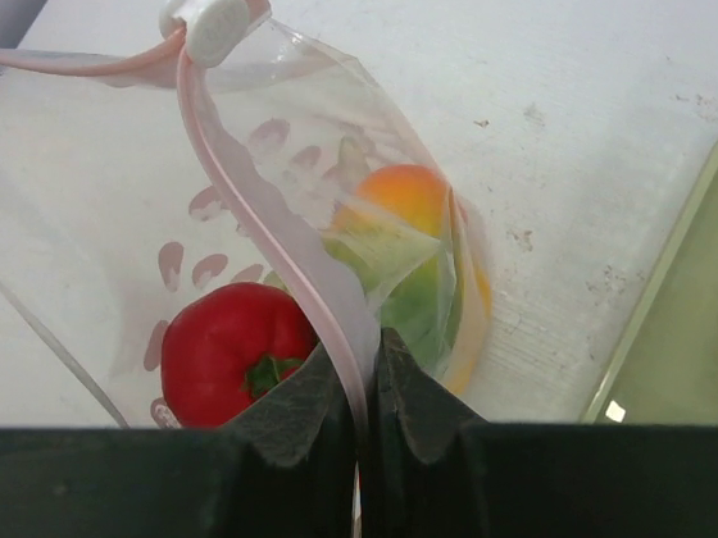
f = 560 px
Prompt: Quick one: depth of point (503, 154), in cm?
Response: around 41.3 cm

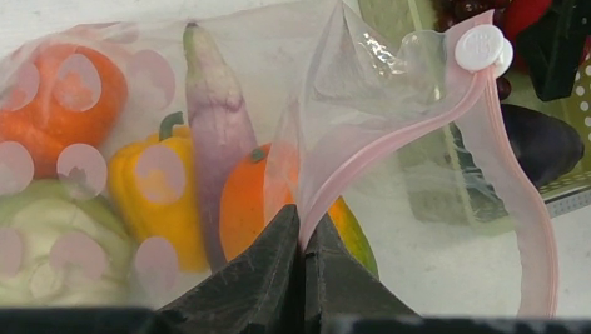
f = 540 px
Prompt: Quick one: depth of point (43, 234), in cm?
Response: around 26.9 cm

